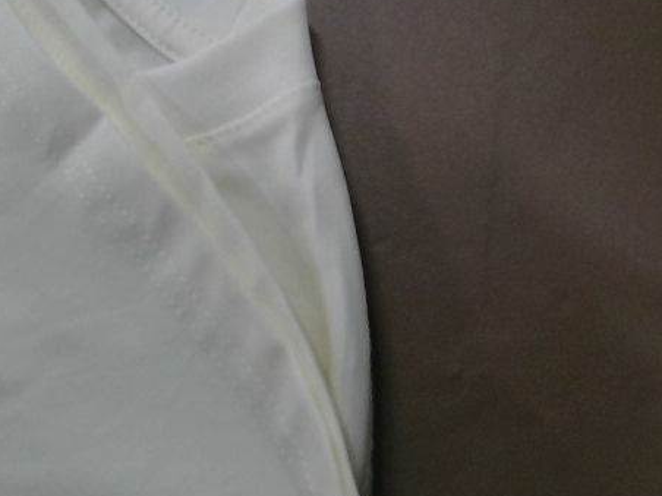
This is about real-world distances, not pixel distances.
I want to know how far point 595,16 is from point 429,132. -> Around 4.8 centimetres.
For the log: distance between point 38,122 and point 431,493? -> About 13.8 centimetres apart.
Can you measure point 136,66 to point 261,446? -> Looks like 10.3 centimetres.
